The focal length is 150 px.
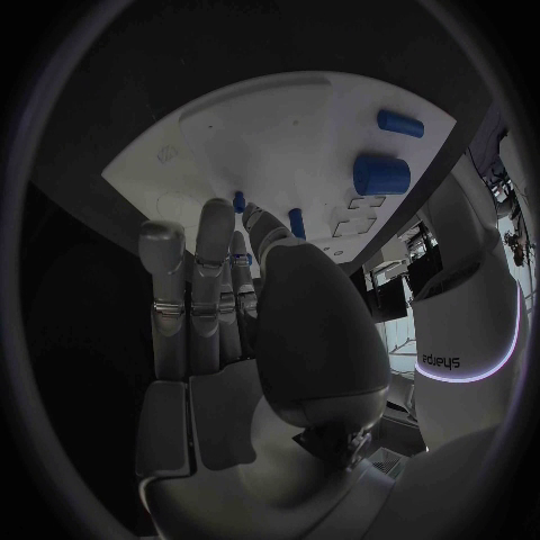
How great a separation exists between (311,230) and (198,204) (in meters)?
0.171

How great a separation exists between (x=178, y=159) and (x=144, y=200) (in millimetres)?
69

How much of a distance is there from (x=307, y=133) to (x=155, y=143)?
0.402ft

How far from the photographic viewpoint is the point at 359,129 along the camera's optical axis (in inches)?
3.84

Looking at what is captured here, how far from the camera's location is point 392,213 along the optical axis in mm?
212

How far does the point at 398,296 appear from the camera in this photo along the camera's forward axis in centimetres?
138.9

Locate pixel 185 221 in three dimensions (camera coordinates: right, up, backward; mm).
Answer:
(-107, 51, -180)

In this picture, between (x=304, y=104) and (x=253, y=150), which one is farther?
(x=253, y=150)

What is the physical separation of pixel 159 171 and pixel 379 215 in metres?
0.319

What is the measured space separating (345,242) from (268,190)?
0.727ft

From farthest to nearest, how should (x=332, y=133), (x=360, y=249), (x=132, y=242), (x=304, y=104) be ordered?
(x=360, y=249), (x=132, y=242), (x=332, y=133), (x=304, y=104)

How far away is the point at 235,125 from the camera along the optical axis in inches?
3.32

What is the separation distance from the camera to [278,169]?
123 mm

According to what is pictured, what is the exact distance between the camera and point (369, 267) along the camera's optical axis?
1691 millimetres

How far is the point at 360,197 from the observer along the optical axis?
16.0cm

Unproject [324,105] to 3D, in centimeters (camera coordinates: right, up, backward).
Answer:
(4.2, 9.4, -7.9)

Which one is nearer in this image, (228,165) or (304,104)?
(304,104)

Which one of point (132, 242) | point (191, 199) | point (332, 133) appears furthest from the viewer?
point (132, 242)

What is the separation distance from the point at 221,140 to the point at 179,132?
0.037 meters

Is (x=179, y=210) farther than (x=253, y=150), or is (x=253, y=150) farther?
(x=179, y=210)

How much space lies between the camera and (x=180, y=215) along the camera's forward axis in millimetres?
169

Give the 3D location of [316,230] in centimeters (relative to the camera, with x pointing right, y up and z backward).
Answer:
(8.4, 5.2, -24.1)

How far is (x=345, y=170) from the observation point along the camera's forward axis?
0.459 ft
